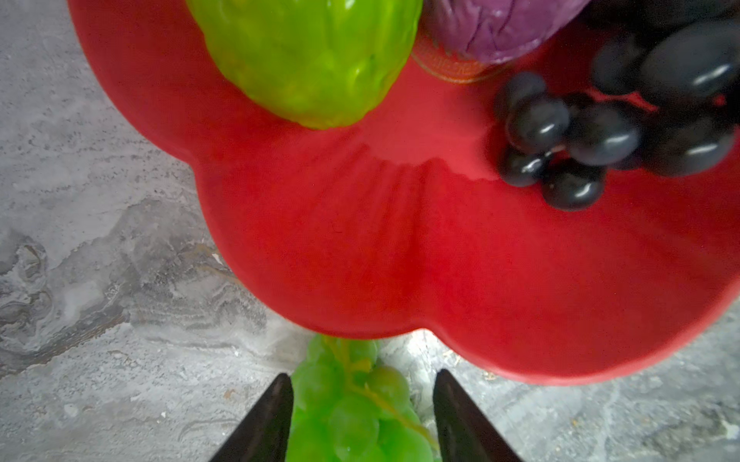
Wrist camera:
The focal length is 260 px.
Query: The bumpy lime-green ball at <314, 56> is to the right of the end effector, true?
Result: Nope
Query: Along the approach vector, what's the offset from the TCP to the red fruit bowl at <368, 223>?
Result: To be level with the red fruit bowl at <368, 223>, the gripper must still advance 4.0 cm.
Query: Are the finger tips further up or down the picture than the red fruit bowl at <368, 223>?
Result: The finger tips are further down in the picture.
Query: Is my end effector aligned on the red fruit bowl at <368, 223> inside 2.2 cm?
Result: Nope
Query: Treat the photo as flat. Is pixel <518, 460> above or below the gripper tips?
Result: Pixel <518, 460> appears below the gripper tips in the photo.
